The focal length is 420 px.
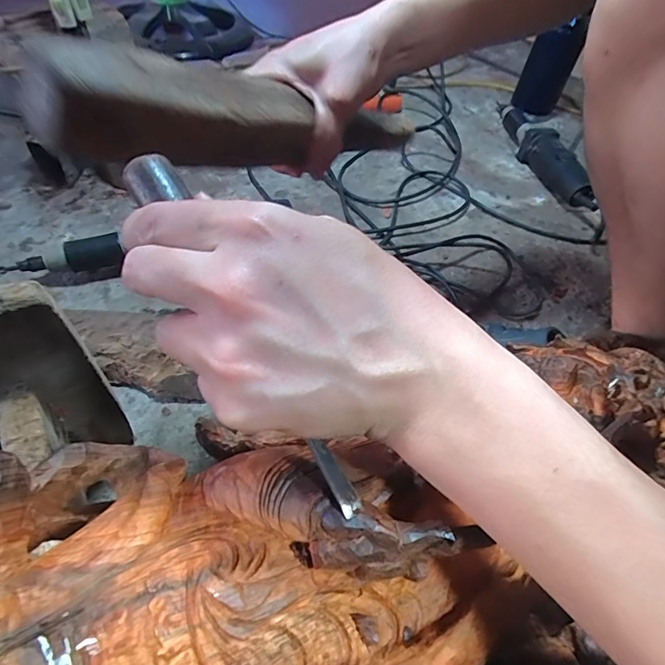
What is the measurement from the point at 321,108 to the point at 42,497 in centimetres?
28.5

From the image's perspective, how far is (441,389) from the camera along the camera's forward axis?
14.2cm

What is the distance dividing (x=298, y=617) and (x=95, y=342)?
0.41 m

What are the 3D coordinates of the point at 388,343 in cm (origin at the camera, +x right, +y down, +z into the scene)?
(1.9, 0.4, 14.1)

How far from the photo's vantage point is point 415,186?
0.79 m

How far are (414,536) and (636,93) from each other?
0.30 m

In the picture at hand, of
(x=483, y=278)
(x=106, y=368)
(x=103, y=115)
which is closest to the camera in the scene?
(x=103, y=115)

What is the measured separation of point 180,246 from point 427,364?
9.4cm

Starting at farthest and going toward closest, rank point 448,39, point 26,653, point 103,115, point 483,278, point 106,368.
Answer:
point 483,278 > point 106,368 > point 448,39 > point 103,115 > point 26,653

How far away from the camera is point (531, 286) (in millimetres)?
649

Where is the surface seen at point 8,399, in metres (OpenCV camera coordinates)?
(-0.226, 0.046, 0.293)

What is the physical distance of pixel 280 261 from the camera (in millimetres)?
131

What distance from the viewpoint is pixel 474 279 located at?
658 mm

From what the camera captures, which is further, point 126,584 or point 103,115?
point 103,115

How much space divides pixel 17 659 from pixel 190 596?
5.5 cm

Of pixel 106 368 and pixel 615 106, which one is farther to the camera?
pixel 106 368

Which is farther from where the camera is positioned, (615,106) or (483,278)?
(483,278)

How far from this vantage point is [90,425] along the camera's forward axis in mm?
381

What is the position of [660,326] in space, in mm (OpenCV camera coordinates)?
(296, -5, 379)

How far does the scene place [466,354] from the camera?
0.473 feet

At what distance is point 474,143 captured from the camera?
91.3 cm

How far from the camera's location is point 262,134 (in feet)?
0.88

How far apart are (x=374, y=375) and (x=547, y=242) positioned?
69.3 centimetres
